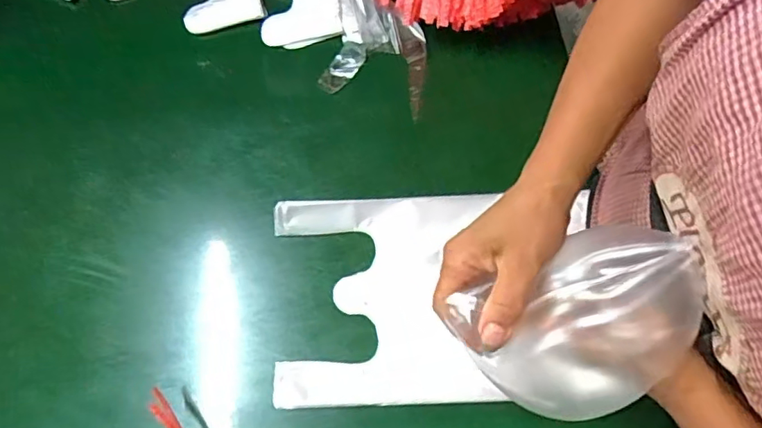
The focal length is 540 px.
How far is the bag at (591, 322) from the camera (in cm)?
31.8
